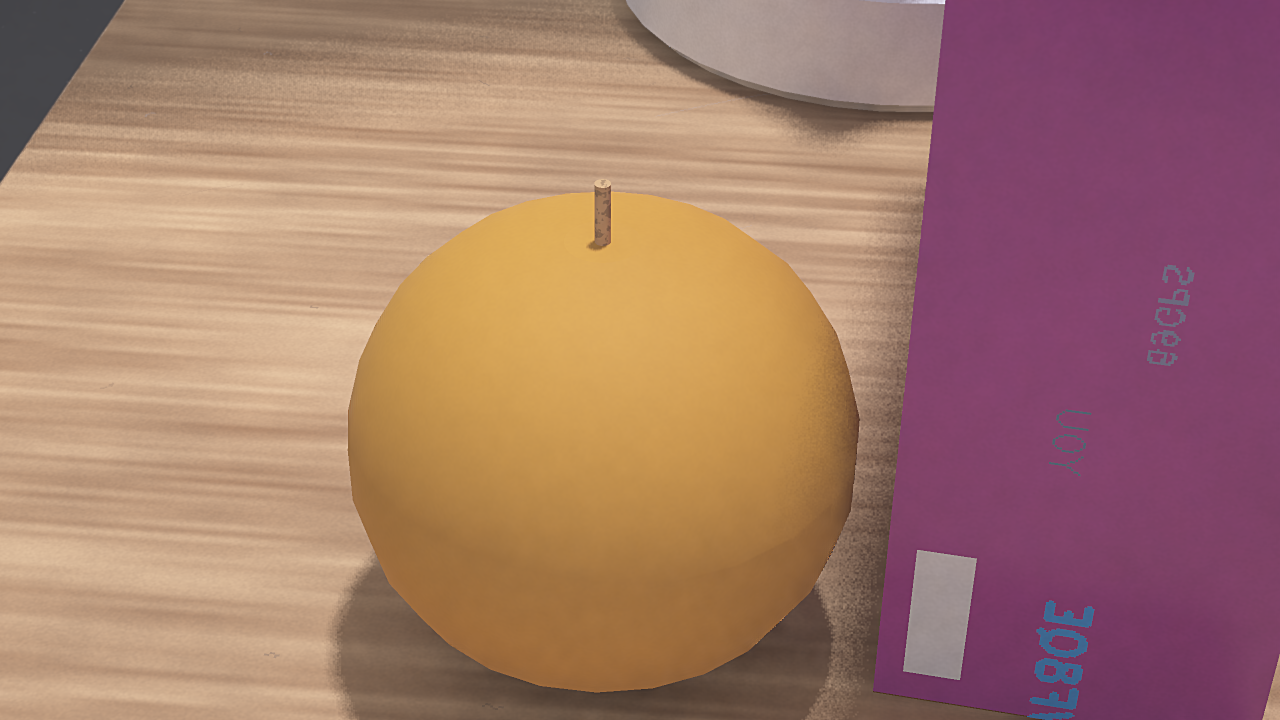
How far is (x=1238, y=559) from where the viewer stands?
30.3 cm

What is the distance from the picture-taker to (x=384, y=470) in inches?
11.99

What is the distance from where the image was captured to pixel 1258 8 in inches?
9.96

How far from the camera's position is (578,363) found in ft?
0.955

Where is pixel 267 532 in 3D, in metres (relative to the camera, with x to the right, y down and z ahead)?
(-0.068, 0.031, 0.367)

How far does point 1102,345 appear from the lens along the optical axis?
0.286 metres

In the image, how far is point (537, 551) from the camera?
0.292m

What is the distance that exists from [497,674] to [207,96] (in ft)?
0.708

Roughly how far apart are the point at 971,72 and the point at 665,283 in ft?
0.192

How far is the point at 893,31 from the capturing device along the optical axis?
479 millimetres

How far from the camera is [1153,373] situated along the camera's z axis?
287 millimetres

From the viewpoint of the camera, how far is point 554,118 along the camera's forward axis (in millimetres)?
492

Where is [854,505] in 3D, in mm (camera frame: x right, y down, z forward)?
(40, 27, 375)

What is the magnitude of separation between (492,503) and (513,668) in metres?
0.034

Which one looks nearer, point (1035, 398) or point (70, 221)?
point (1035, 398)

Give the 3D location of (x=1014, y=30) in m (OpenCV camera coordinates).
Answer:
(0.048, -0.043, 0.262)

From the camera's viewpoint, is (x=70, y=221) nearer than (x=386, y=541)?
No

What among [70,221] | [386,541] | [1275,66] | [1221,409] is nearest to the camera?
[1275,66]

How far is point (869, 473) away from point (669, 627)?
0.094 metres

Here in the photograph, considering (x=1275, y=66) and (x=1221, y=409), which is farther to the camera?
(x=1221, y=409)

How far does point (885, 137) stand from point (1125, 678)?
19.5 cm

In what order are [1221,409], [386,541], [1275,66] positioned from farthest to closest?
[386,541] > [1221,409] > [1275,66]

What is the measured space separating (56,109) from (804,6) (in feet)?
0.601
